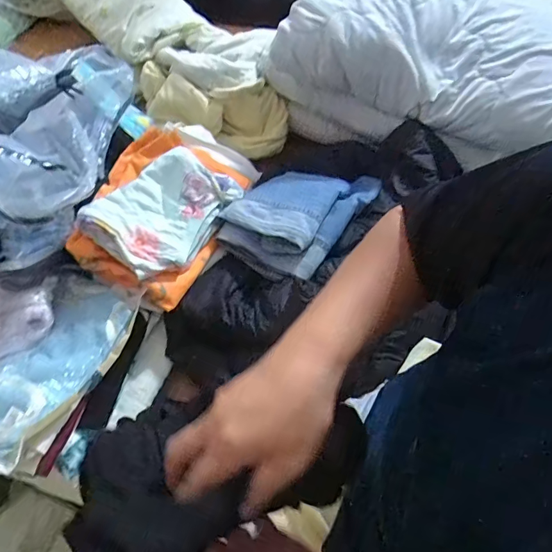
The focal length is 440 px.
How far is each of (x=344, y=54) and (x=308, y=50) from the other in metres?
0.063

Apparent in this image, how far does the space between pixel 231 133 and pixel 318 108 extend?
7.33 inches

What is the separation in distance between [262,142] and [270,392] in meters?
0.716

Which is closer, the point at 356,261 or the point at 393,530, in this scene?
the point at 356,261

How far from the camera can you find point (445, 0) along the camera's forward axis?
0.780 meters

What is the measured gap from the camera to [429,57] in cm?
73.9

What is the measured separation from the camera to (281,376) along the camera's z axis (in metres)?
0.295

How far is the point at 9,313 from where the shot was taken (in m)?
0.596

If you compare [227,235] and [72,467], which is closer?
[72,467]

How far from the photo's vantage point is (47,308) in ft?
2.033

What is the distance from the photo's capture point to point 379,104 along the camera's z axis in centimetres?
79.6

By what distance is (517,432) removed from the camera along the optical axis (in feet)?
1.347

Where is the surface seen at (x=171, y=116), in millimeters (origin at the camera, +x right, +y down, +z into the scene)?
(-213, -325, 890)

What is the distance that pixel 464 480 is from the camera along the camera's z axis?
0.428 metres

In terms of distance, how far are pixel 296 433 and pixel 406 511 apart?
23.1 centimetres

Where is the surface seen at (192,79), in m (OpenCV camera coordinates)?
(-0.168, -0.397, 0.879)

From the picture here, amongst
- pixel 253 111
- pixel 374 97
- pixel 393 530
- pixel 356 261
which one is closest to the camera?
pixel 356 261

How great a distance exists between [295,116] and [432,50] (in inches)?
11.64

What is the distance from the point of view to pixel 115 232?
61.8cm

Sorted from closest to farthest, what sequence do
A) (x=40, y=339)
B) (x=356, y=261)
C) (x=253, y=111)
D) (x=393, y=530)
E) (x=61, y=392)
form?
(x=356, y=261) → (x=393, y=530) → (x=61, y=392) → (x=40, y=339) → (x=253, y=111)

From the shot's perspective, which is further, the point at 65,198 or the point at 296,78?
the point at 296,78

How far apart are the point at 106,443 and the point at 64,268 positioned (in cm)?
28.8

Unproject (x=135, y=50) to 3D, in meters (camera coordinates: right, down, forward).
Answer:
(-0.302, -0.484, 0.935)
